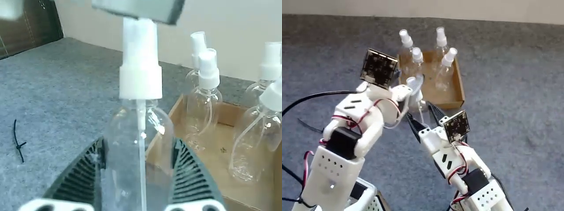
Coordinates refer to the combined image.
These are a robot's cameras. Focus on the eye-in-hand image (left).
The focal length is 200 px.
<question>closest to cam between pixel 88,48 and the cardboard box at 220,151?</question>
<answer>The cardboard box at 220,151</answer>
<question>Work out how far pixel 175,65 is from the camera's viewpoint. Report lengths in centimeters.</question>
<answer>50.4 cm</answer>
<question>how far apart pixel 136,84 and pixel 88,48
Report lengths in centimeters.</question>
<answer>57.3 cm</answer>
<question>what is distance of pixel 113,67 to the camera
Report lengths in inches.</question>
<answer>20.0 in</answer>
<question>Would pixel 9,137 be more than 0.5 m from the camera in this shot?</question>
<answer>No</answer>
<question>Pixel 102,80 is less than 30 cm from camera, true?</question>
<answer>No</answer>
